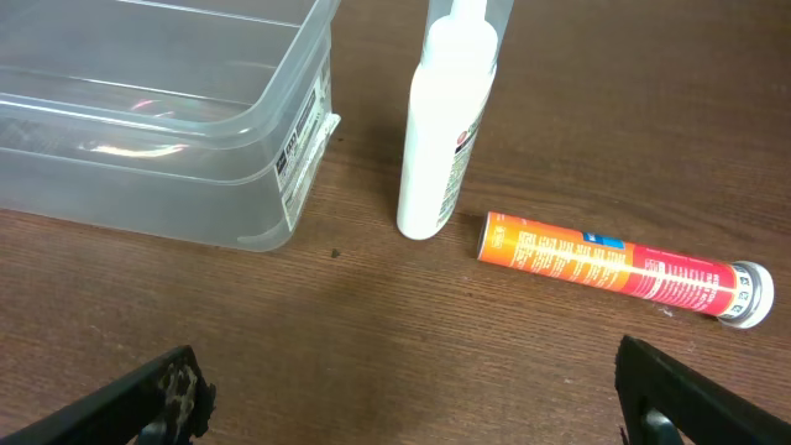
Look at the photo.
**Question:** The white bottle seen at 446,124 is not as close as the orange tube to which side edge of the photo, right or left?
A) right B) left
**Answer:** A)

**Question:** If the white bottle seen at 446,124 stays put and the orange tube is nudged sideways toward it, is the orange tube nudged left or right?
A) right B) left
**Answer:** B)

**Question:** With y measured downward from the top of the image, whose center has the lower y number, the orange tube or the white bottle seen at 446,124?
A) the orange tube B) the white bottle
**Answer:** B)

